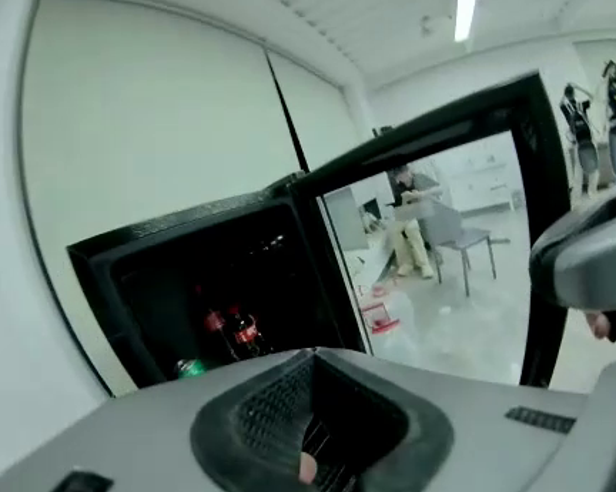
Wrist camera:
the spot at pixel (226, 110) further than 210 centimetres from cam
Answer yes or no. no
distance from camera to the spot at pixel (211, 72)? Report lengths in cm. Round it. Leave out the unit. 110
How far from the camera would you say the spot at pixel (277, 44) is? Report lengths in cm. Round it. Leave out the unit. 165
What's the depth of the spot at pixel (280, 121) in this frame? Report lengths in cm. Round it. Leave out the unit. 162
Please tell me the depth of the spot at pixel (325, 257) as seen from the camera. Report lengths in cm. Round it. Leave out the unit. 42
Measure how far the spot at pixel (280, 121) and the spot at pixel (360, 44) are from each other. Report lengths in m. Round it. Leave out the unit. 2.22
